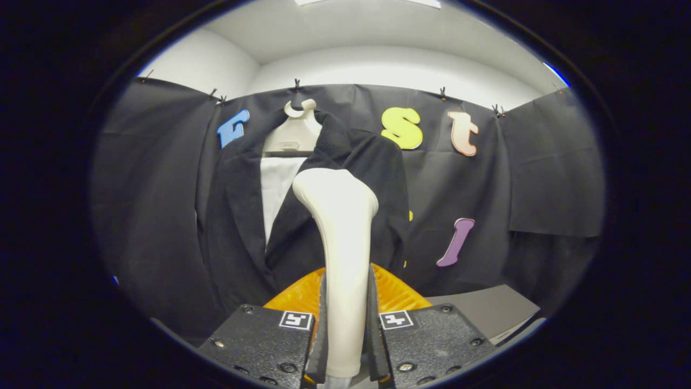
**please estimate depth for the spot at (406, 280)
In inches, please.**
Around 28.2 inches.

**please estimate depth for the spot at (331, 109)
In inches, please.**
Around 28.9 inches.

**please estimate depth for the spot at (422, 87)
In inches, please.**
Around 27.8 inches.

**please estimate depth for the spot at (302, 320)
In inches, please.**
Around 2.5 inches.

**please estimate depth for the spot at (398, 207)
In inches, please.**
Around 10.6 inches.

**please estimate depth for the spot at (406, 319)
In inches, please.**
Around 2.4 inches.

